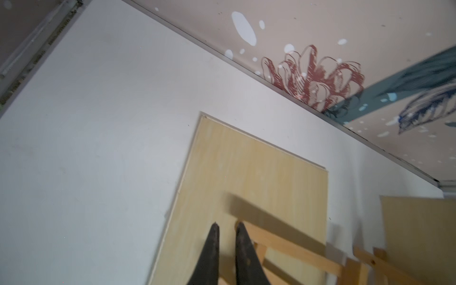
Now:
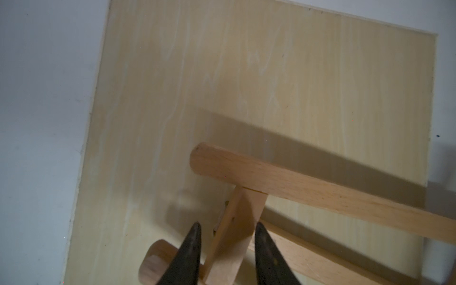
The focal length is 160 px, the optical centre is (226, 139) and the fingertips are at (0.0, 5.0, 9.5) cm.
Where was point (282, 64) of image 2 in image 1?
[270, 176]
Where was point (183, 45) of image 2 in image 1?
[229, 160]
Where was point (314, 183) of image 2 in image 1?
[286, 242]
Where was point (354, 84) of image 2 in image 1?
[298, 190]
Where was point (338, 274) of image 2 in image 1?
out of view
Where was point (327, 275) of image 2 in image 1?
out of view
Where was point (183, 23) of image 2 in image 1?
[230, 149]
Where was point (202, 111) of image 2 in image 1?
[235, 197]
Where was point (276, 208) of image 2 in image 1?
[270, 259]
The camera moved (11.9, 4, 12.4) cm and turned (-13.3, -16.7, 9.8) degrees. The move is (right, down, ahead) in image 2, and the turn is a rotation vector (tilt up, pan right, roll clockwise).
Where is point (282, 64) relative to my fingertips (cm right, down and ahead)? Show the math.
In image 1: (270, 176)
Lens distortion: small, but non-square pixels can throw off triangulation
Depth ≈ 14.1 cm
Right of the camera ≈ 4.9 cm
Down from the camera ≈ -6.2 cm
Offset = (right, down, depth) - fingertips = (4.9, -6.2, 14.1) - (0.0, 5.0, 9.5) = (4.9, -11.2, 4.6) cm
Between the fingers? no
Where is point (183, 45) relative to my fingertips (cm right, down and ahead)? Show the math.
In image 1: (229, 160)
Lens distortion: small
Corrected for the turn = (229, 160) rotated by (13.3, 16.7, -9.8) degrees = (278, 118)
Disparity in x = 278 - 183 = 95 px
Pixels from centre = 278 - 226 = 52 px
Depth = (focal length × move right - pixels from centre × move ahead) / disparity = (160 × 11.9 - 52 × 12.4) / 95 = (1904 - 644.8) / 95 = 1259.2 / 95 = 13.3 cm
Right of the camera ≈ -3.6 cm
Down from the camera ≈ -7.3 cm
Offset = (right, down, depth) - fingertips = (-3.6, -7.3, 13.3) - (0.0, 5.0, 9.5) = (-3.6, -12.3, 3.8) cm
Between the fingers? no
